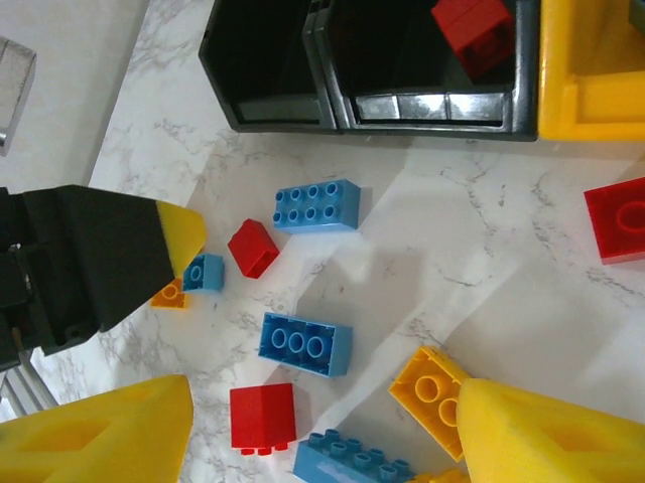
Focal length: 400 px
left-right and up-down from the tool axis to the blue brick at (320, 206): 0.4 cm left, then 2.0 cm down
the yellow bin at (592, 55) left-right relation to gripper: right
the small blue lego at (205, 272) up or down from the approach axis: down
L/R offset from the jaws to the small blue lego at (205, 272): 10.3 cm left
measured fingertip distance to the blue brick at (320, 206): 19.5 cm
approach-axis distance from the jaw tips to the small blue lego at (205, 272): 22.6 cm
